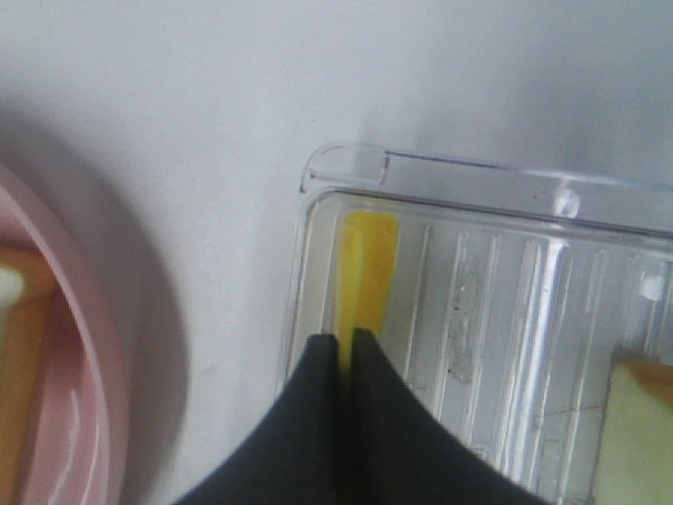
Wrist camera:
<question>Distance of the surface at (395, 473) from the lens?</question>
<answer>~7.0cm</answer>
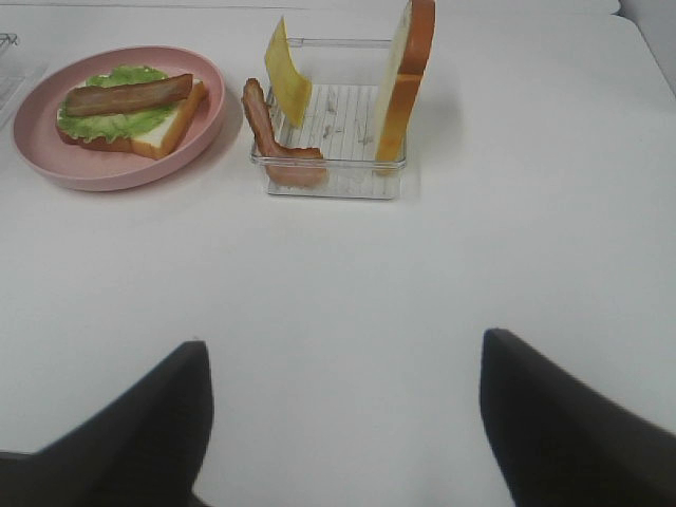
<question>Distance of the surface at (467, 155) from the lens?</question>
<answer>~50.7cm</answer>
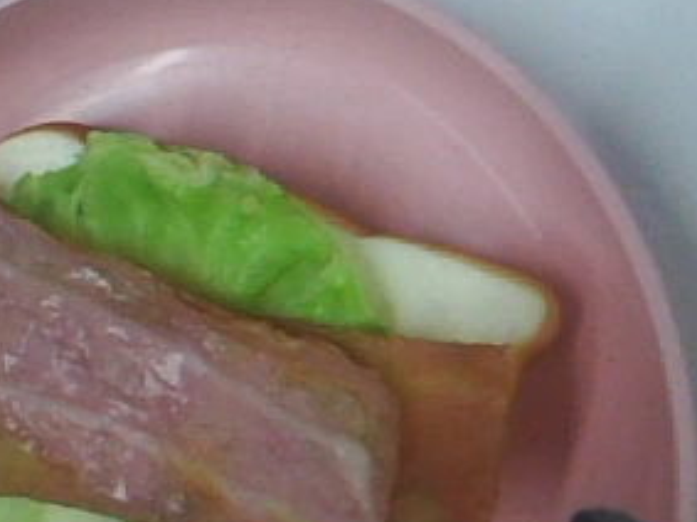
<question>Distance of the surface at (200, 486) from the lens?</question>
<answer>~22.8cm</answer>
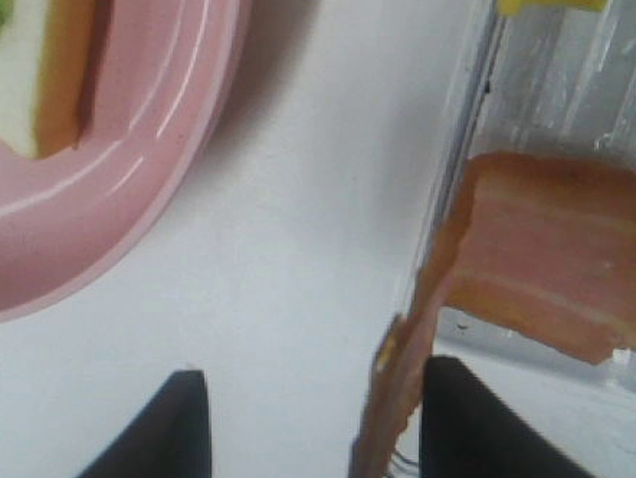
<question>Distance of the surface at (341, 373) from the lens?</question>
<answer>~20.4cm</answer>
